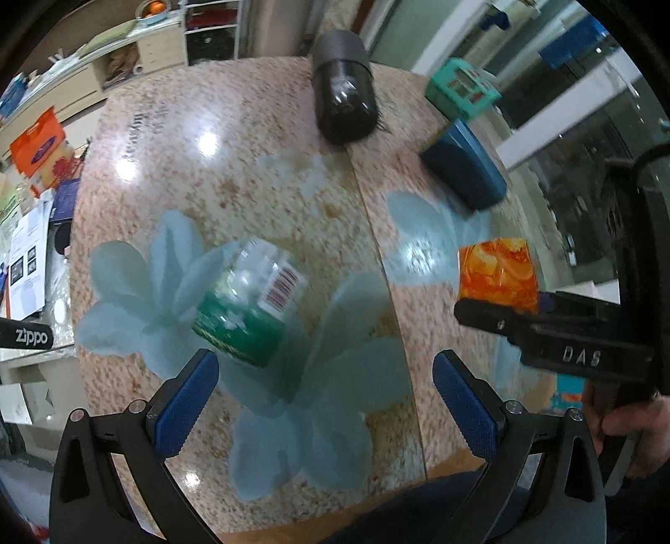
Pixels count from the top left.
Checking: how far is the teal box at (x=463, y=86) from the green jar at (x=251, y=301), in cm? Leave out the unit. 40.3
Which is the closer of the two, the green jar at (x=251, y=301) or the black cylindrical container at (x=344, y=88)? green jar
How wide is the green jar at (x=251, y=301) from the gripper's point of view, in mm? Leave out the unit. 52
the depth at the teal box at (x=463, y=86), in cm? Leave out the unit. 26.2
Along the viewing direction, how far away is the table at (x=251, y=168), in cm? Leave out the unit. 23.0
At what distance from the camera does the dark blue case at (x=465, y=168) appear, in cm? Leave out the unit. 25.0
